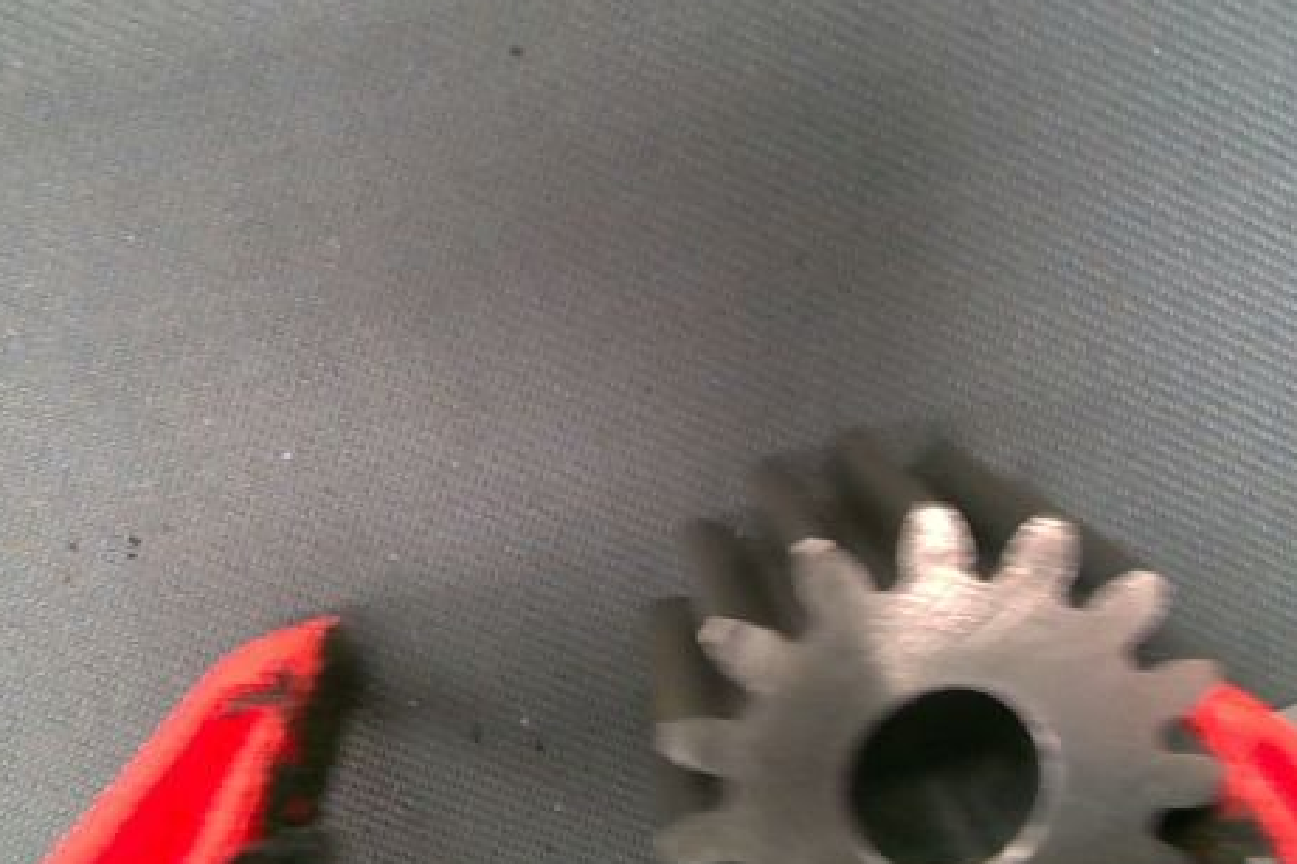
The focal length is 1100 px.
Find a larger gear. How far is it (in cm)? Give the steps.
Pixel: (1000, 643)
Edges: (690, 769), (1216, 769)
Size in the image = 1216 - 690 = 526 px
True size ≈ 3.7 cm
Distance from the camera = focal length · true size / size in the image = 1100 · 3.7 / 526 = 7.7 cm
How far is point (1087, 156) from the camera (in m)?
0.098
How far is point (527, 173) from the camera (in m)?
0.095
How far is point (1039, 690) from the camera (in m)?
0.076
